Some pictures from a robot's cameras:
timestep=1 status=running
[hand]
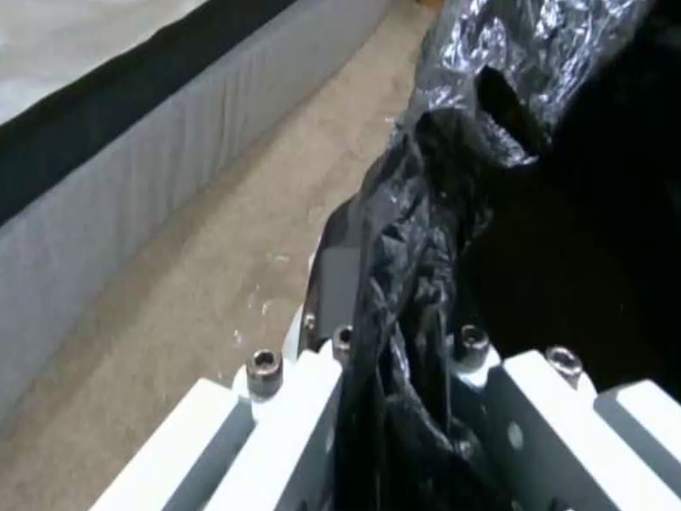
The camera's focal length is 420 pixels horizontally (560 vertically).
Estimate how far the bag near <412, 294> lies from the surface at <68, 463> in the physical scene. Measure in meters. 0.511
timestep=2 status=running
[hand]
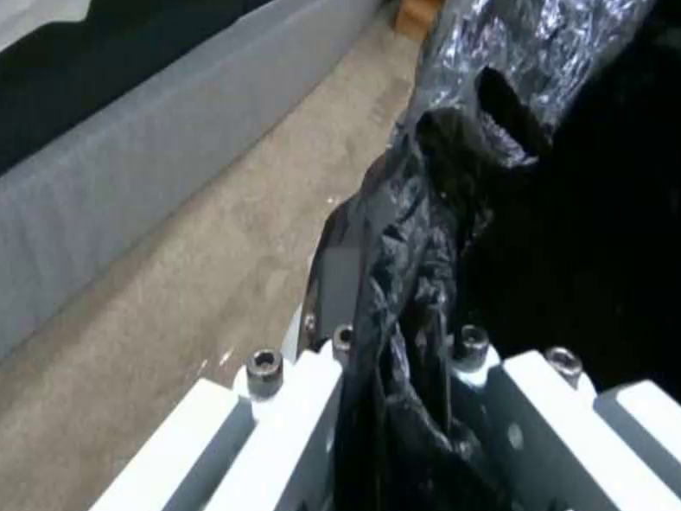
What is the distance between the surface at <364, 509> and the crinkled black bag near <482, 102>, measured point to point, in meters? 0.080
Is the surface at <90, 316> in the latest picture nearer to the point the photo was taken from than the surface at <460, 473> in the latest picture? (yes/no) No
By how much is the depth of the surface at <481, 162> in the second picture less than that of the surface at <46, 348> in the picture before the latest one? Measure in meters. 0.385
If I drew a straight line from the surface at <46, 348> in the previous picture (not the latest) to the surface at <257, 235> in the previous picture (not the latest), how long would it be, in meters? 0.317
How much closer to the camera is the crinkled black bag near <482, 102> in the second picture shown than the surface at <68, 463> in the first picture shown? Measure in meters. 0.359
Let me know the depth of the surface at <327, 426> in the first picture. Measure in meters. 0.086
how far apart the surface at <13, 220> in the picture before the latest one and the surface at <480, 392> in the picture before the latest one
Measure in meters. 0.447
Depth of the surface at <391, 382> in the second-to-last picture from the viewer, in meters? 0.094
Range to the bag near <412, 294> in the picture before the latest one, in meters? 0.101
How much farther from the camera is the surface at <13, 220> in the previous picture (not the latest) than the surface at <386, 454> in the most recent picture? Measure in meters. 0.297
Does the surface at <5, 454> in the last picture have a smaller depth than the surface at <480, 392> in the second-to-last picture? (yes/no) No
